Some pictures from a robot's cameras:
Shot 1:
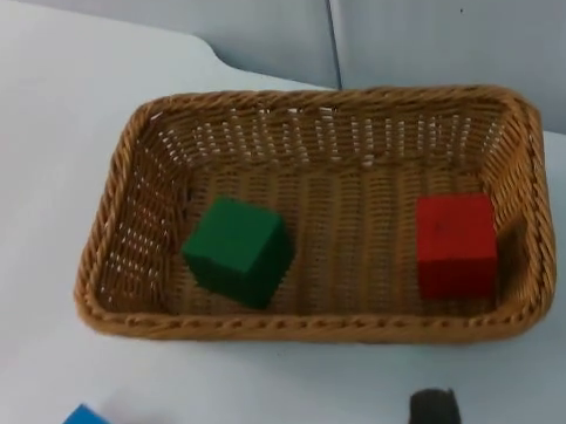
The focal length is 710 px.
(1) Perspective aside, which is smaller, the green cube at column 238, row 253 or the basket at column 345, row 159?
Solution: green cube
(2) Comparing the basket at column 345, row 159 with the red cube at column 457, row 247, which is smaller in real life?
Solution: red cube
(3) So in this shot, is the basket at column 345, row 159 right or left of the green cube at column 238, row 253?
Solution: right
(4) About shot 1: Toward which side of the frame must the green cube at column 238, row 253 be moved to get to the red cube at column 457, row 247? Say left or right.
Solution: right
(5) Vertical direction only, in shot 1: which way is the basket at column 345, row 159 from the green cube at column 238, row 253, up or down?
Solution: up
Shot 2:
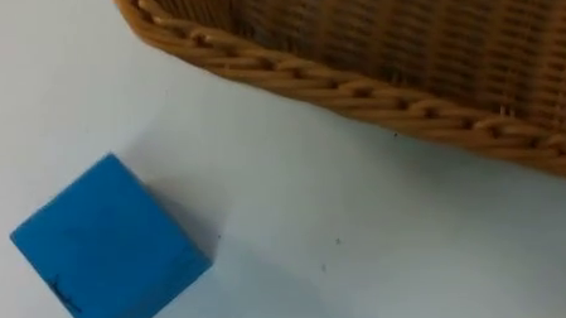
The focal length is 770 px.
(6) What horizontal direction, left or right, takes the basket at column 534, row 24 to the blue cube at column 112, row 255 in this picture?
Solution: left
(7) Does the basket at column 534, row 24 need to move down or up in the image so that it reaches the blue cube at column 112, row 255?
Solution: down
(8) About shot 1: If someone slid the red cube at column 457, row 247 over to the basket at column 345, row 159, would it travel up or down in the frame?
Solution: up
